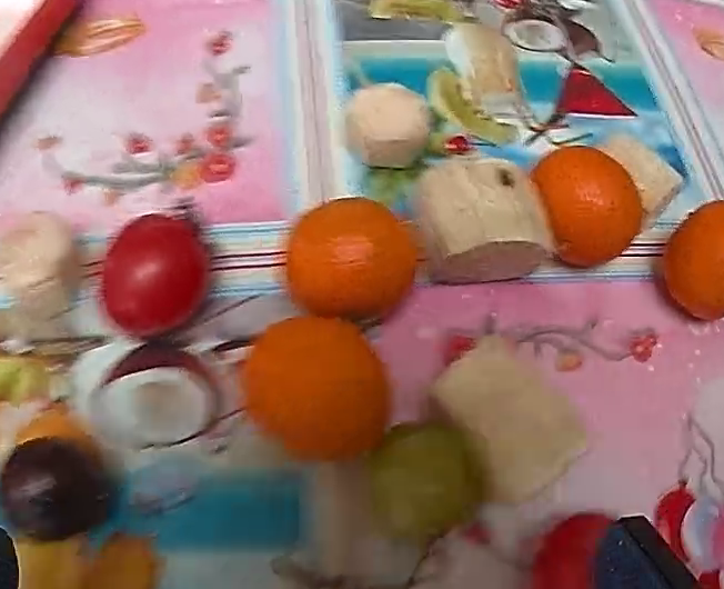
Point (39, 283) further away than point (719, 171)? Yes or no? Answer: no
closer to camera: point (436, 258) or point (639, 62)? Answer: point (436, 258)
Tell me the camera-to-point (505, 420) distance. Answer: 0.152m
